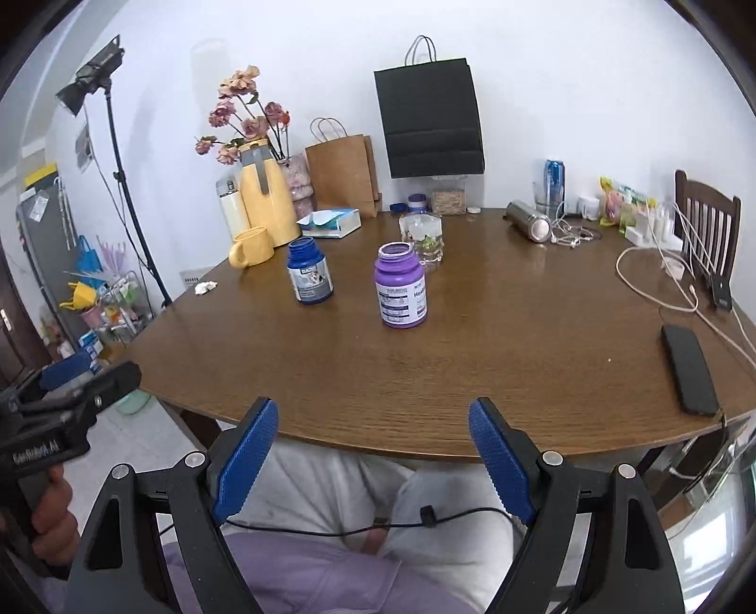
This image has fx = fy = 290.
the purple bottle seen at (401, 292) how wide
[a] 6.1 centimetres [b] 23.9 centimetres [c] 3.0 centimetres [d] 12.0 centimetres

a

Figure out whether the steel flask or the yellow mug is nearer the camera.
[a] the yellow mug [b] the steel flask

b

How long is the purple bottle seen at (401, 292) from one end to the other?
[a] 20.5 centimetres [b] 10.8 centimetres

b

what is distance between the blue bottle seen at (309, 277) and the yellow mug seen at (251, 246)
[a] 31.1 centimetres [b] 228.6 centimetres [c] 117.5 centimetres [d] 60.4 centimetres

a

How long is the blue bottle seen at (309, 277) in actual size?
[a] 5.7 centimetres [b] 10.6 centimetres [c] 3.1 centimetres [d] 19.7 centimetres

b

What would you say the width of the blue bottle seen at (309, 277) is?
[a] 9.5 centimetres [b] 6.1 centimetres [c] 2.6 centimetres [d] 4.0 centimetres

b

